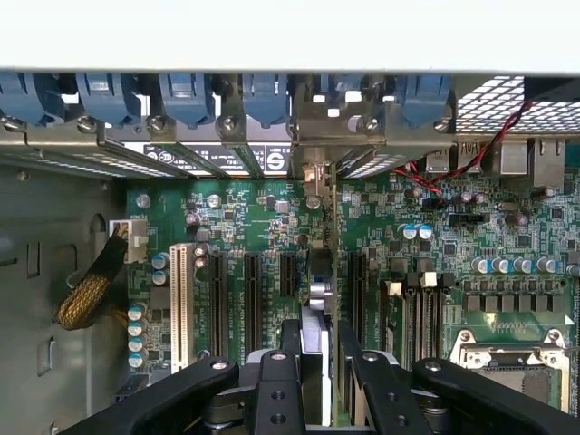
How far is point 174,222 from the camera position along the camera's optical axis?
211 mm

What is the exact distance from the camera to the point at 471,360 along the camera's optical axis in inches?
8.37

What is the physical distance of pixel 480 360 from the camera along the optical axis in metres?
0.213

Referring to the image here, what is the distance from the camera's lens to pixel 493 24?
60 mm

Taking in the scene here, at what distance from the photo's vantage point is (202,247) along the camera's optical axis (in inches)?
8.16

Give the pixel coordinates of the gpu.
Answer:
(319,273)

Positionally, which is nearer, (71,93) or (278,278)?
(71,93)

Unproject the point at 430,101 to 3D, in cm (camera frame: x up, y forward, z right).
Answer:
(3.0, 8.9, 3.5)

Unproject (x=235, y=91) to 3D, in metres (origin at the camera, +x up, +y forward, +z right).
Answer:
(0.035, 0.097, -0.015)

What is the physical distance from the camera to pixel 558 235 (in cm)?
21.5

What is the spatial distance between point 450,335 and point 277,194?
136 mm

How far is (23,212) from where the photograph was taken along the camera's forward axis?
0.137 meters

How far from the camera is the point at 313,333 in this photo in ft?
0.437

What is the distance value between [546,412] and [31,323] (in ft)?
0.568

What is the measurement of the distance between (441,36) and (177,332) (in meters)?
0.191

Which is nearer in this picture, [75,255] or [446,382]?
[446,382]

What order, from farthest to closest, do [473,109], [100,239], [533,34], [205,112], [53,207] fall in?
[100,239] → [53,207] → [473,109] → [205,112] → [533,34]

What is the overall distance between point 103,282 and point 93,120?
2.94 inches
